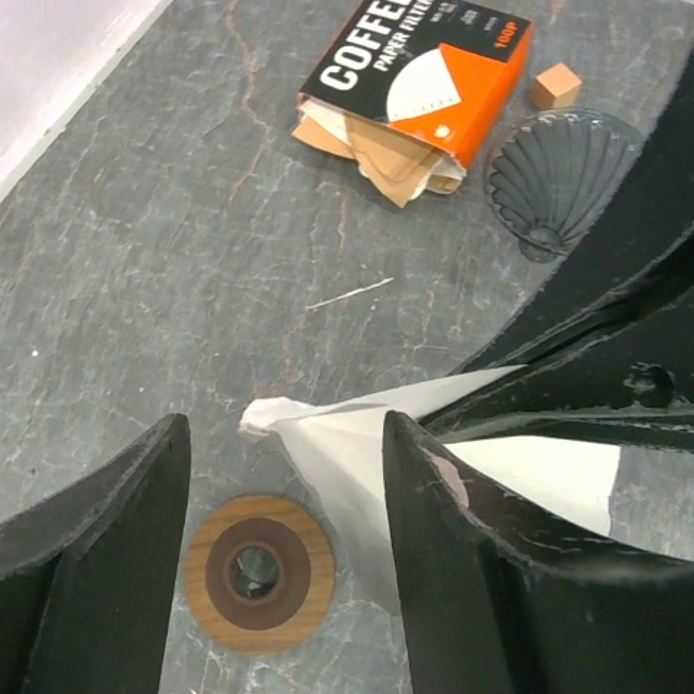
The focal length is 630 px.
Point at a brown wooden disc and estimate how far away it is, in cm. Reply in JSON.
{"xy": [262, 625], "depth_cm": 39.5}
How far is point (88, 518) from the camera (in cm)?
8.5
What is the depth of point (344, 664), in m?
0.394
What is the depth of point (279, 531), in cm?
41.2
